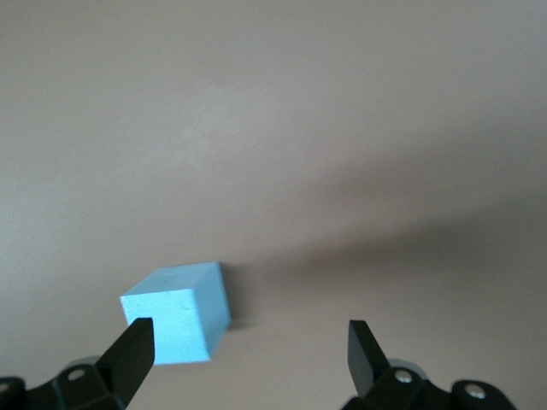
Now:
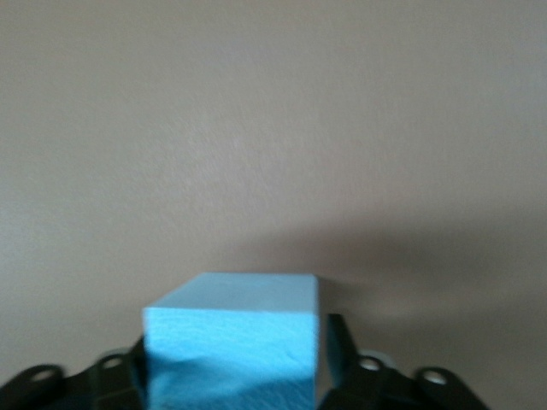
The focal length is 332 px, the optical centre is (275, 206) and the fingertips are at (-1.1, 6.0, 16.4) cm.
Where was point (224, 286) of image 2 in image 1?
[163, 277]
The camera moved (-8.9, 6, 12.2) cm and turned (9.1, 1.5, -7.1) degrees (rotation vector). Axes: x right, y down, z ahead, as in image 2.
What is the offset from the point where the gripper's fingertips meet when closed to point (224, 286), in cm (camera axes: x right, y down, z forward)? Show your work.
Match in image 1: (163, 277)
Lens distortion: small
Without the rotation = (163, 277) rotated by (-9.1, -1.5, 7.1) degrees = (136, 319)
Parallax in x = 136 - 224 = -88 px
Pixels from centre = 136 - 275 = -139 px
Depth = (focal length × move right - pixels from centre × move ahead) / parallax = (332 × (-8.9) - (-139) × 12.2) / (-88) = (-2954.8 - (-1695.8)) / (-88) = -1259 / (-88) = 14.3 cm
Right of the camera = (x - centre x) × depth / focal length = (224 - 275) × 14.3 / 332 = -2.2 cm
Down from the camera = (y - centre y) × depth / focal length = (286 - 206) × 14.3 / 332 = 3.4 cm
From the fingertips = (right, down, depth) - fingertips = (-2.2, 3.4, 14.3) - (-1.1, 6.0, 16.4) = (-1.1, -2.6, -2.1) cm
Would closing now pinch that exact spot? no
